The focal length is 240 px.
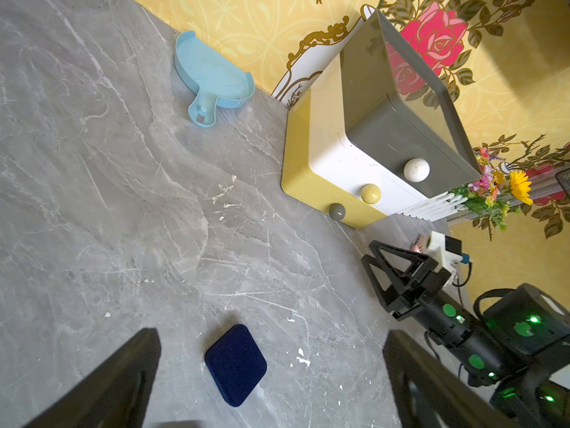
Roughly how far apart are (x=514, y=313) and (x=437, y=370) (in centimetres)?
32.6

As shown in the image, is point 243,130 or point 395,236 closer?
point 243,130

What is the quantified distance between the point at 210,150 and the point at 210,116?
46 millimetres

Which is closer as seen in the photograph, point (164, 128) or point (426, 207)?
point (164, 128)

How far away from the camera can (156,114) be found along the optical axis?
0.318m

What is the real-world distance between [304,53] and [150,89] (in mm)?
287

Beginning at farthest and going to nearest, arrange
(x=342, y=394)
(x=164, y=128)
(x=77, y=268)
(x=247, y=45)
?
(x=247, y=45) → (x=342, y=394) → (x=164, y=128) → (x=77, y=268)

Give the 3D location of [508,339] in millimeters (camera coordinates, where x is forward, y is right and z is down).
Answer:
(312, 267, 141)

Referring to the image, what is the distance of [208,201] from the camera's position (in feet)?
1.058

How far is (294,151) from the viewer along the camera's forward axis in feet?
1.341

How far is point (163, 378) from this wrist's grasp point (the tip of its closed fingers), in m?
0.199

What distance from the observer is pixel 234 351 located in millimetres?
254

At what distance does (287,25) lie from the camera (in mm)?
411

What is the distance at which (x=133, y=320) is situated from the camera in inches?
8.96

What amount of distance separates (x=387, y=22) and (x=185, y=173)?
35.9 cm

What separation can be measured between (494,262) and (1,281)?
40.12 inches

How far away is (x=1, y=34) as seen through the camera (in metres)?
0.236

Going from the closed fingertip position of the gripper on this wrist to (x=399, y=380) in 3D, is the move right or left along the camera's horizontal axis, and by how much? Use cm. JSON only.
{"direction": "right", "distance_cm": 4.8}

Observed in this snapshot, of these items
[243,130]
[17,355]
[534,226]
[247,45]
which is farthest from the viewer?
[534,226]

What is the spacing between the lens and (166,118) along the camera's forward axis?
0.326 meters

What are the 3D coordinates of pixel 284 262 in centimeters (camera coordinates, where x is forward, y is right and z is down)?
(36.5, -0.3, 6.8)

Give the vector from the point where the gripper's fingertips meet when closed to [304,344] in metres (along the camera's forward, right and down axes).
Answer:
(0.242, 0.032, 0.121)

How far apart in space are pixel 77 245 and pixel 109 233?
28 mm

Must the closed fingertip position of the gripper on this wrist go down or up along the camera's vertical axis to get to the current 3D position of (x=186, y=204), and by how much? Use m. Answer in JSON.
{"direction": "up", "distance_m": 0.060}

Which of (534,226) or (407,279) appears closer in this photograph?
(407,279)

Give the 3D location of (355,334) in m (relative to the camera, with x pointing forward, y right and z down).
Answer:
(0.403, 0.112, 0.183)

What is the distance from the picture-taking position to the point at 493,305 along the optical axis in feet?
1.089
